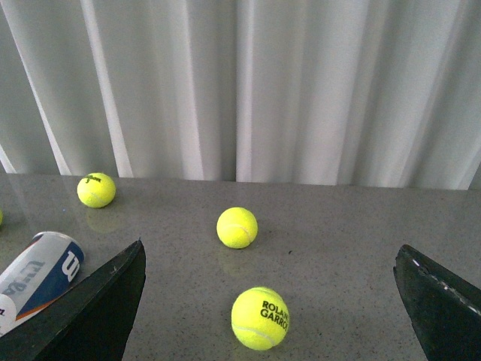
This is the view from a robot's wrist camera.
sideways offset of the can @ (37, 274) from fingertips ... left: 0.26 m
TCP approach offset of the can @ (37, 274) ... 0.18 m
